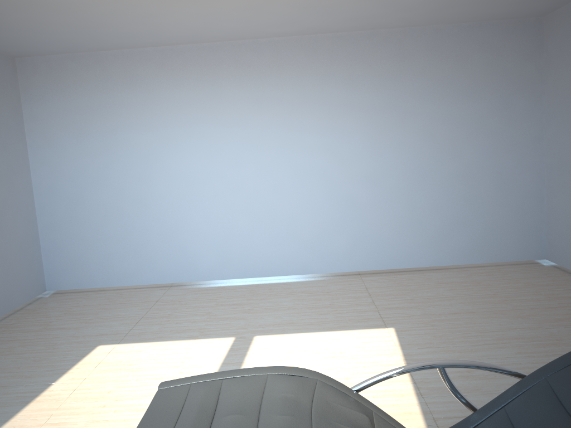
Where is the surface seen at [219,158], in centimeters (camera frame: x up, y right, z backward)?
(68, -81, -606)

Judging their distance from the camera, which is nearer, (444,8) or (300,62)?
(444,8)

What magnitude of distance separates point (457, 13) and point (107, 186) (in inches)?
178

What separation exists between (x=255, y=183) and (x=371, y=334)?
2.60 meters

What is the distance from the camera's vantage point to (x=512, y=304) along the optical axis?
15.4 feet

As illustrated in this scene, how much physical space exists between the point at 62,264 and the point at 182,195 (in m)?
1.78

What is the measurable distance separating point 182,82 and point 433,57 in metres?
3.01

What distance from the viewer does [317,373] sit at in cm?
202

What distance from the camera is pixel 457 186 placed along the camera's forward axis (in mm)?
6038

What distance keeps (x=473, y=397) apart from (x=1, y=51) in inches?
231

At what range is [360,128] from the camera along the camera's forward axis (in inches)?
235

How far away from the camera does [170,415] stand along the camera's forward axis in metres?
1.76

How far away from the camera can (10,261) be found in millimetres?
5584

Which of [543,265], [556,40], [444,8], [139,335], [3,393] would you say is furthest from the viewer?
[543,265]

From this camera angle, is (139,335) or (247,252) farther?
(247,252)

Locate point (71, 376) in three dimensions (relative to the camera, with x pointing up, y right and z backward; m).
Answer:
(-1.24, -1.64, -3.78)

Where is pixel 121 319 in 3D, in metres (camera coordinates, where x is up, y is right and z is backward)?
(-1.08, -1.68, -5.09)

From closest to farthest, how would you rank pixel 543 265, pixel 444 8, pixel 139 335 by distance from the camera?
pixel 139 335
pixel 444 8
pixel 543 265

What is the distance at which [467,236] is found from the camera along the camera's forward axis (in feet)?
20.1

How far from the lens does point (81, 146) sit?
6074 mm

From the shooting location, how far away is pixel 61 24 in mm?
4721

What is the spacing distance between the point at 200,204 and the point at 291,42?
224 cm

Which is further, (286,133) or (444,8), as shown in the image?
(286,133)
